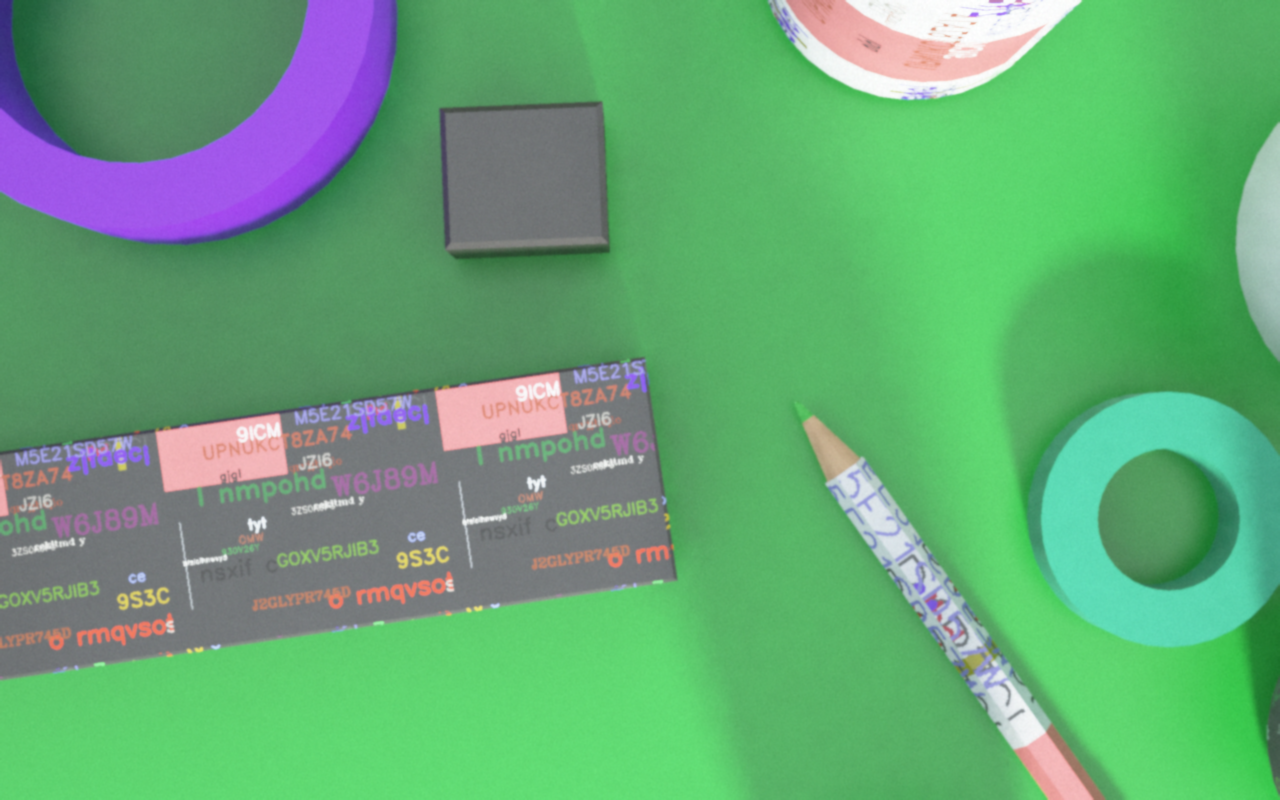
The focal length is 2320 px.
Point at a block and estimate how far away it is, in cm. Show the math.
Pixel: (524, 180)
Opposite edges: (442, 183), (606, 177)
Size in the image = sqrt((606 - 442)^2 + (183 - 177)^2) = 164 px
Physical size: about 3.6 cm
Distance = focal length * physical size / size in the image = 2320 * 3.6 / 164 = 50.9 cm
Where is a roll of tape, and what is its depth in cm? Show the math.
Pixel: (1232, 553)
Opposite edges: (1153, 392), (1153, 645)
Size in the image = 645 - 392 = 253 px
Physical size: about 5.7 cm
Distance = focal length * physical size / size in the image = 2320 * 5.7 / 253 = 52.3 cm
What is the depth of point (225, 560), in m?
0.501
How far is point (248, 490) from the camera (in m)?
0.501
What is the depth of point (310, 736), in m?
0.539
